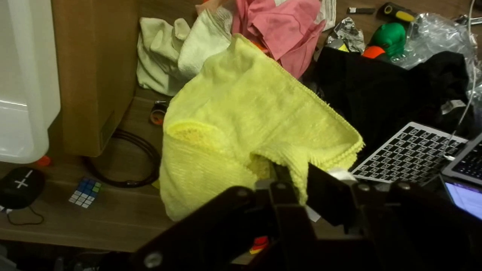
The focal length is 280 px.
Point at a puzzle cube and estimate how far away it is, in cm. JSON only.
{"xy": [85, 191], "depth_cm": 79.7}
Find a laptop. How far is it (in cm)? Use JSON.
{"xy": [471, 162], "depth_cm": 70.4}
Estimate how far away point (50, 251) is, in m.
2.22
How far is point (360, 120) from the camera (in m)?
0.60
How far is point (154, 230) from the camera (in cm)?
98.8
